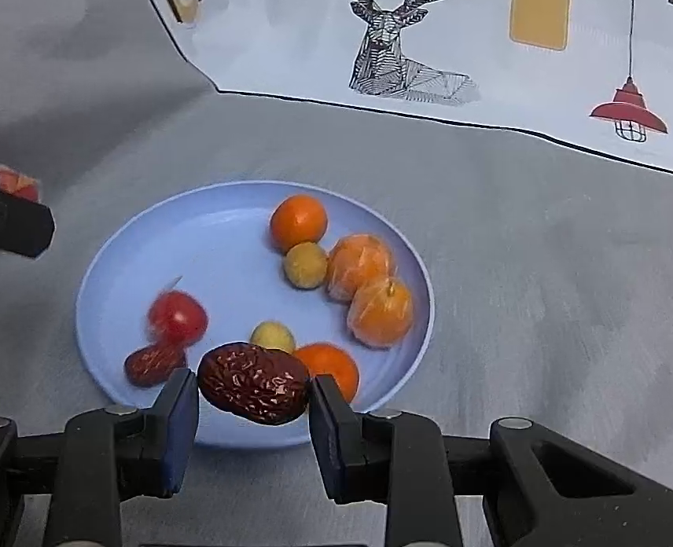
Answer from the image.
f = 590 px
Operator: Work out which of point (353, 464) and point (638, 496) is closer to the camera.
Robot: Point (638, 496), by the look of it.
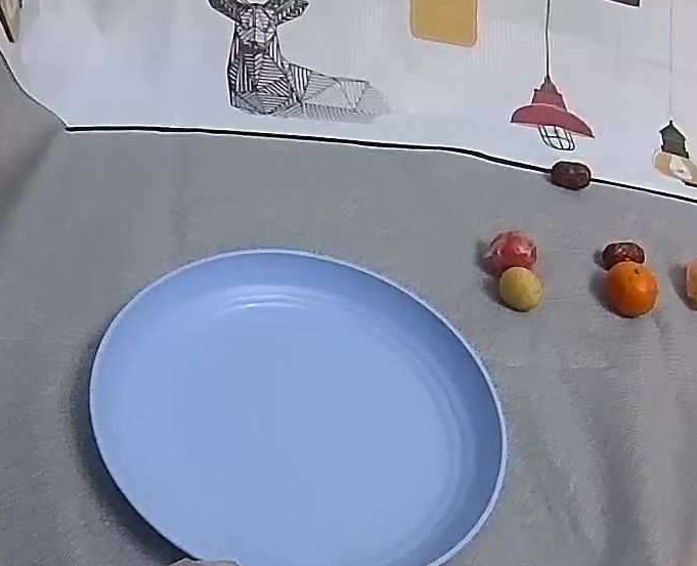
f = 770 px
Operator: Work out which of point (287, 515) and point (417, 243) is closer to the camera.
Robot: Point (287, 515), by the look of it.
